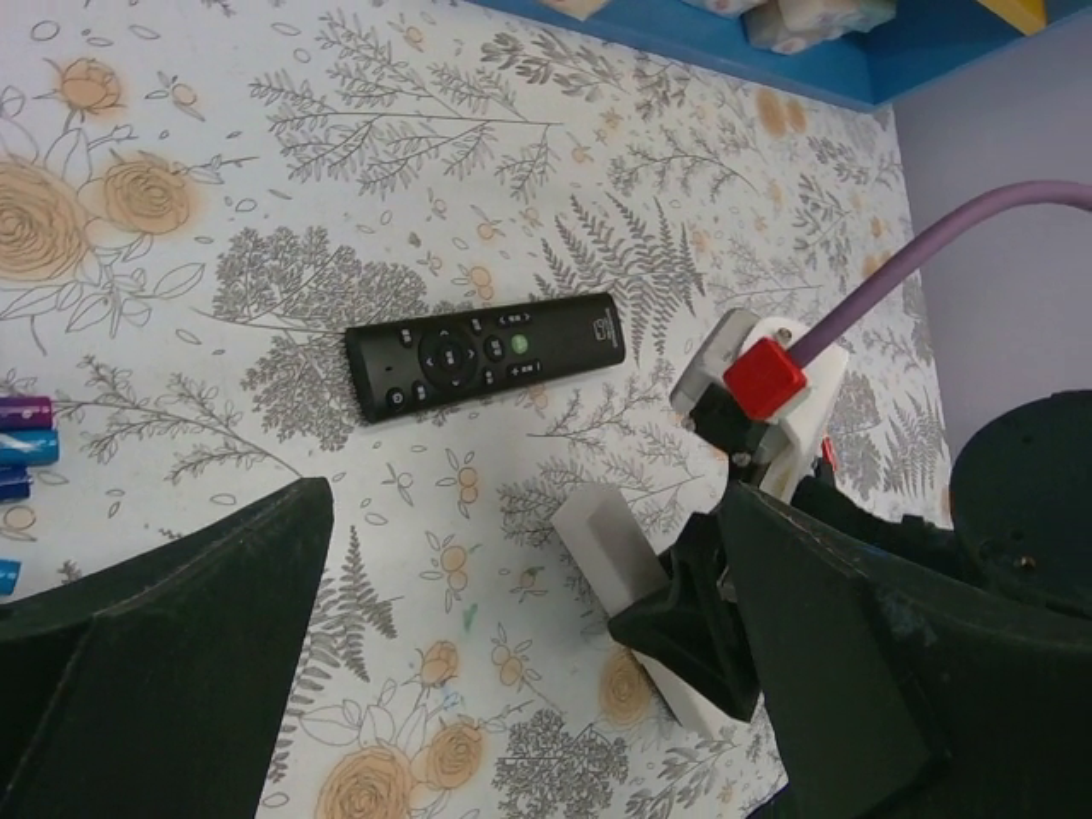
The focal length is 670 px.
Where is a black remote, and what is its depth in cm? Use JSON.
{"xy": [412, 365], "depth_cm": 27.6}
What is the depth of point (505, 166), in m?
0.34
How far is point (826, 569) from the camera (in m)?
0.10
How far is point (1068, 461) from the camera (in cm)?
15.4
